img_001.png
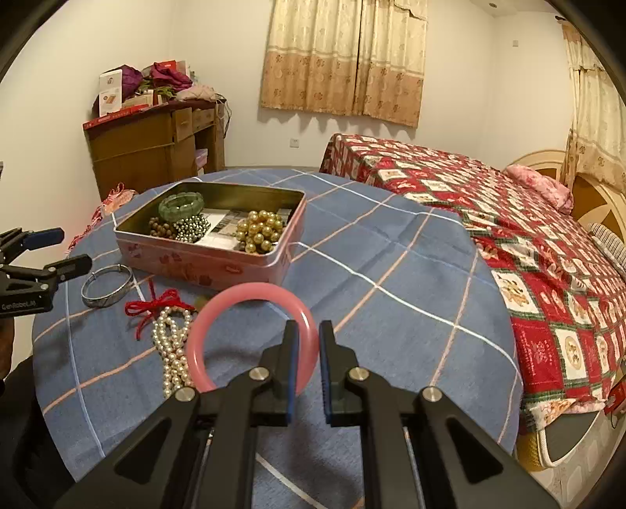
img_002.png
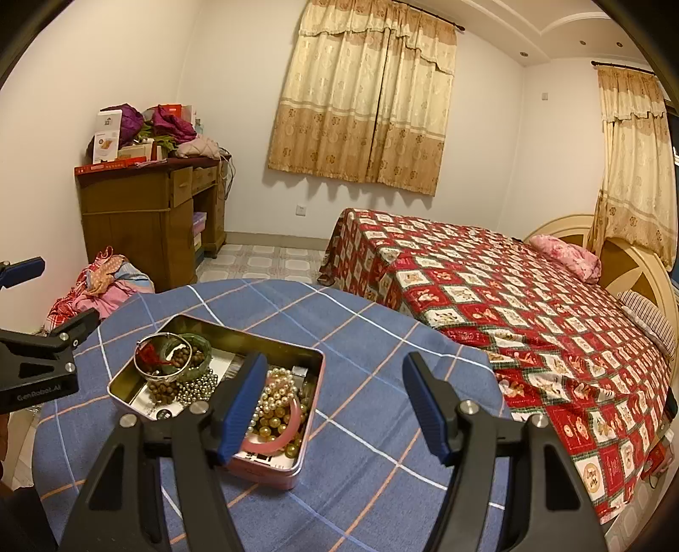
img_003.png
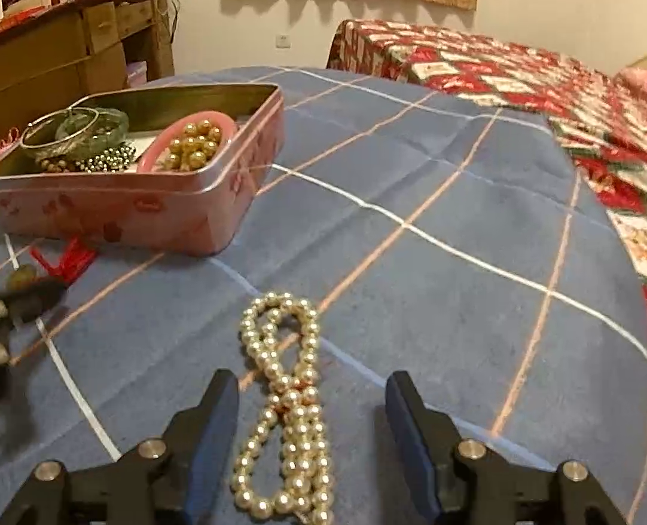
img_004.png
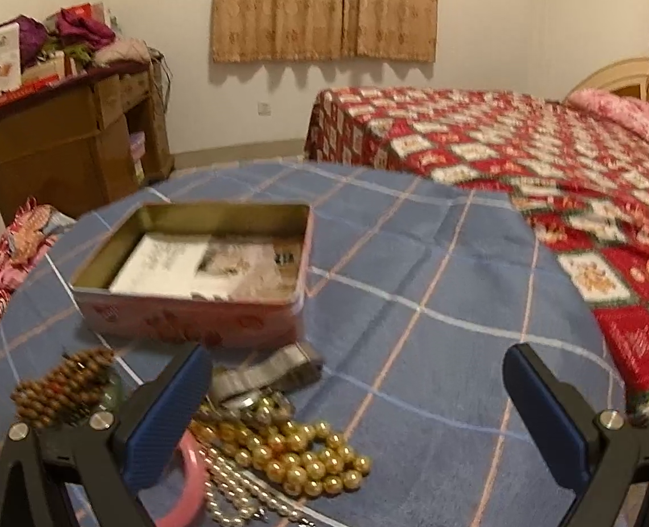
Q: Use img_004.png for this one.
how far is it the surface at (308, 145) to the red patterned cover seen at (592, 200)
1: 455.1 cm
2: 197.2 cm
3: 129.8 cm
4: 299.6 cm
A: 3
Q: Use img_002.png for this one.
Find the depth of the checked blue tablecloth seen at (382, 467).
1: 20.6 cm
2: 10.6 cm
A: 1
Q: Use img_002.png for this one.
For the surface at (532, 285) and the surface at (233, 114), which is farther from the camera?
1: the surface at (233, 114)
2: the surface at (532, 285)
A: 1
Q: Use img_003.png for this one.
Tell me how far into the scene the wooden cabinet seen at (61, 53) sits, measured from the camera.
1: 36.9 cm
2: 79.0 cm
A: 2
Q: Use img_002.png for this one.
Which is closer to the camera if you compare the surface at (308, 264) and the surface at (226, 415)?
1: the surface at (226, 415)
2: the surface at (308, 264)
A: 1
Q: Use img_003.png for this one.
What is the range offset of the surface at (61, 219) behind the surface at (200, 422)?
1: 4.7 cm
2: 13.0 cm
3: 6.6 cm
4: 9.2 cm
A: 4
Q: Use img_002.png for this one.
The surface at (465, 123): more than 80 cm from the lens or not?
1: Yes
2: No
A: 1
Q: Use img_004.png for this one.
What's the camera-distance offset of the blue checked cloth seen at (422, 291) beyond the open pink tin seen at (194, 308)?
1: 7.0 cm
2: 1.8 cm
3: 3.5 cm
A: 1
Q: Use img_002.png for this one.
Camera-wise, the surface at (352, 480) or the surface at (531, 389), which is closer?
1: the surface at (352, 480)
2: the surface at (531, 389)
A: 1
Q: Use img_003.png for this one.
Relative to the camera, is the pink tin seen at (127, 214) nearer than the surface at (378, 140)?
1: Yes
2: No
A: 1
